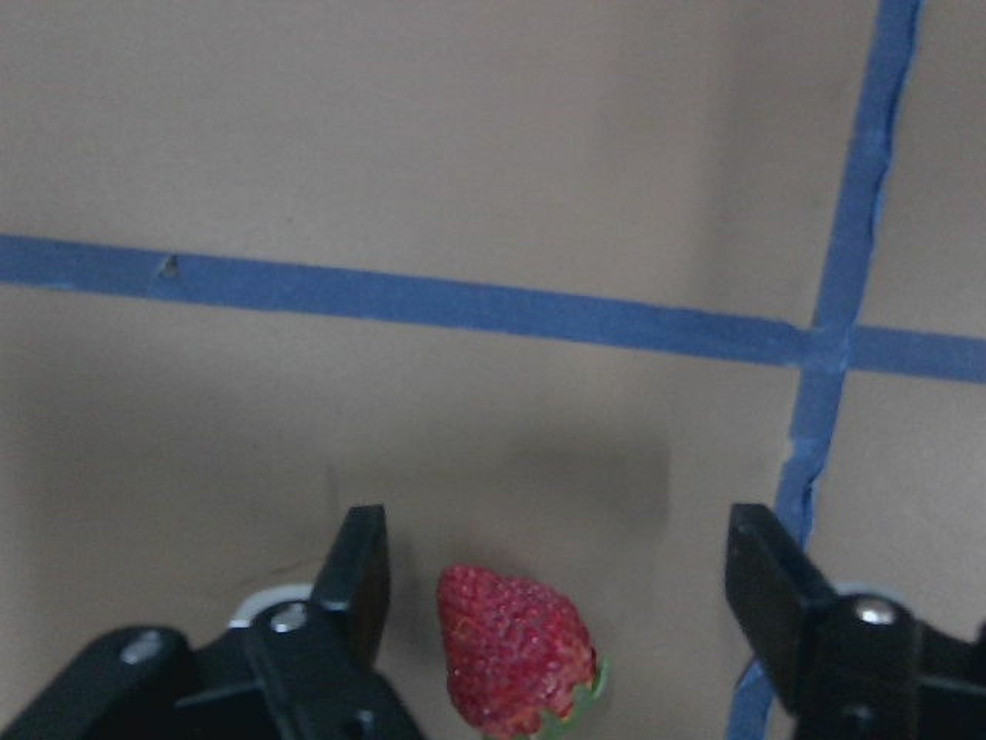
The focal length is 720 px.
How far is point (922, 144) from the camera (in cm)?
14.6
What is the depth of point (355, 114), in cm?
14.0
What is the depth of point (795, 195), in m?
0.147
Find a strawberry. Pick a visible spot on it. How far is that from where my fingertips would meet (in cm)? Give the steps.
Where the fingertips would meet: at (557, 542), depth ≈ 15.9 cm
Strawberry: at (526, 671), depth ≈ 13.6 cm
Ahead = object depth - fingertip depth = 13.6 - 15.9 = -2.3 cm
Right of the fingertips ≈ -0.8 cm
Down from the fingertips ≈ 1.9 cm
Total distance = √(ahead² + right² + down²) = √((-2.3)² + (-0.8)² + 1.9²) = 3.1 cm
